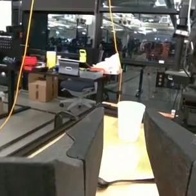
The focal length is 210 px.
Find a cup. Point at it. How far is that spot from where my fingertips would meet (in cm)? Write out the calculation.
Where the fingertips would meet: pixel (124, 118), depth ≈ 11.0 cm
Cup: pixel (130, 121), depth ≈ 60.2 cm
Ahead = object depth - fingertip depth = 60.2 - 11.0 = 49.2 cm
Right of the fingertips ≈ 6.3 cm
Down from the fingertips ≈ 9.7 cm
Distance = √(ahead² + right² + down²) = √(49.2² + 6.3² + 9.7²) = 50.5 cm
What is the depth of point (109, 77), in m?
2.482
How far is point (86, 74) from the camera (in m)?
2.153
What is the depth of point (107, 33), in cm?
361.6
